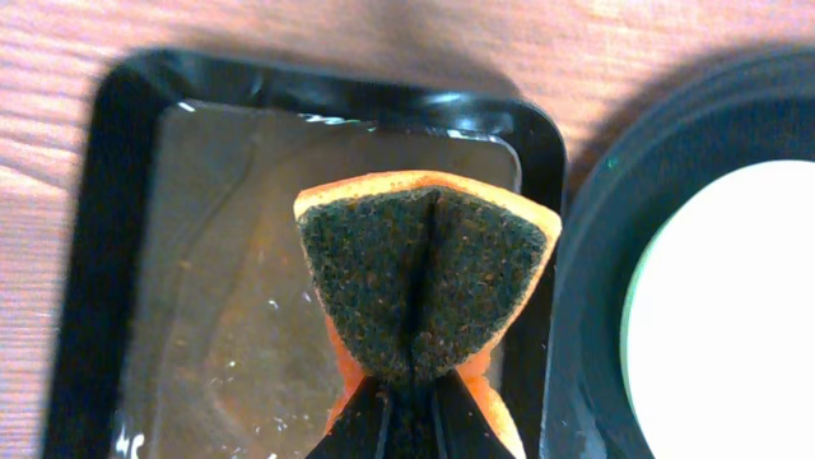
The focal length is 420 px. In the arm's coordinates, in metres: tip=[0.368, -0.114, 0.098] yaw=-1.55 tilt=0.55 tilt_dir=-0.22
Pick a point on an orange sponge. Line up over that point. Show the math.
Orange sponge: pixel (427, 276)
Going straight down, the gripper lands at: (407, 376)
Offset right in the picture: about 0.002 m
Offset up in the picture: about 0.024 m
Picture right, in the arm's axes = (cos(yaw), sin(yaw)) = (cos(-1.55), sin(-1.55)) = (0.021, -1.000)
Picture up, in the arm's axes = (-sin(yaw), cos(yaw)) = (1.000, 0.021)
Move = offset right * picture right + offset up * picture up = 0.002 * (0.021, -1.000) + 0.024 * (1.000, 0.021) = (0.024, -0.001) m
Target = tip + move = (0.368, -0.114) + (0.024, -0.001) = (0.392, -0.115) m
Length of the move = sqrt(0.024^2 + (-0.001)^2) = 0.024 m
Lined up already (within 0.02 m)? 0.024 >= 0.02, so no
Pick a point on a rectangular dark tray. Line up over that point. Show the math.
Rectangular dark tray: pixel (115, 255)
Going straight down, the gripper lands at: (407, 376)
Offset right in the picture: about -0.109 m
Offset up in the picture: about 0.028 m
Picture right, in the arm's axes = (cos(yaw), sin(yaw)) = (cos(-1.55), sin(-1.55)) = (0.021, -1.000)
Picture up, in the arm's axes = (-sin(yaw), cos(yaw)) = (1.000, 0.021)
Move = offset right * picture right + offset up * picture up = -0.109 * (0.021, -1.000) + 0.028 * (1.000, 0.021) = (0.026, 0.110) m
Target = tip + move = (0.368, -0.114) + (0.026, 0.110) = (0.394, -0.004) m
Length of the move = sqrt(0.026^2 + 0.110^2) = 0.113 m
Lined up already (within 0.02 m)? 0.113 >= 0.02, so no
